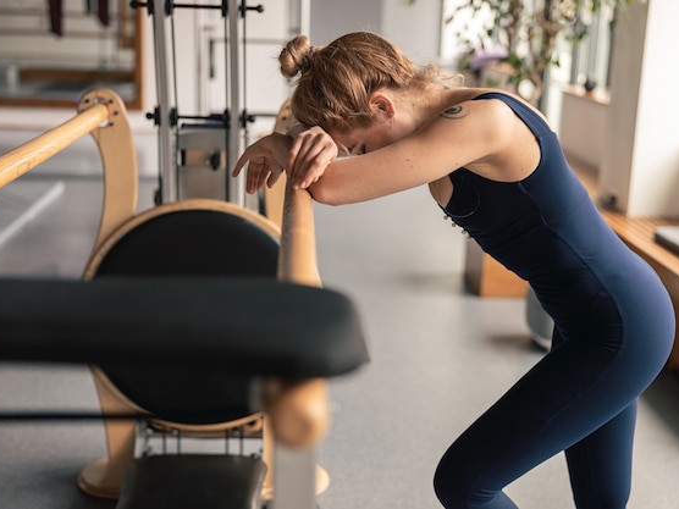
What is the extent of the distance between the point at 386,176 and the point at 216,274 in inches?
42.6

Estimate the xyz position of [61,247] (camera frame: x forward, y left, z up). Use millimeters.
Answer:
(5163, 1565, 41)

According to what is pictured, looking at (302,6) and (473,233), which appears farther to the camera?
(302,6)

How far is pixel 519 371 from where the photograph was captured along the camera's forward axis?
11.8ft

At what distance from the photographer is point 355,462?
9.39 ft

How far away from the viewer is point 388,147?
1421 mm

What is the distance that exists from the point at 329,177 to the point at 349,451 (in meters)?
1.70

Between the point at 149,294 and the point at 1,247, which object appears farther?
the point at 1,247

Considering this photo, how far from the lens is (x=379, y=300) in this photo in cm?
446

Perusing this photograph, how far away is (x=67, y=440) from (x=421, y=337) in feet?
5.28

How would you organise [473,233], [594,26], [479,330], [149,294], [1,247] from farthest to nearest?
[594,26] > [1,247] > [479,330] > [473,233] > [149,294]

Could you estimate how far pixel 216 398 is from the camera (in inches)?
92.8

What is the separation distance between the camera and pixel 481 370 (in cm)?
360

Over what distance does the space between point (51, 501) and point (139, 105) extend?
246 inches

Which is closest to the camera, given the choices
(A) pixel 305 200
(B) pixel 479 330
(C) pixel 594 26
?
(A) pixel 305 200

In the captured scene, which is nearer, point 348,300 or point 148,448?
point 348,300

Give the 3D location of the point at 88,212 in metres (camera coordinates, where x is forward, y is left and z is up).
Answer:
(6.07, 1.66, 0.27)

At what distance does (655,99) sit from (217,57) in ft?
17.3

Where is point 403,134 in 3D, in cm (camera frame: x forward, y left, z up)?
(157, -11, 21)

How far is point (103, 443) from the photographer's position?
297cm

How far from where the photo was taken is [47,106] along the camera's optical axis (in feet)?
28.0

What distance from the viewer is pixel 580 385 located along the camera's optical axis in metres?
1.59

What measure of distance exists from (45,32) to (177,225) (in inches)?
342
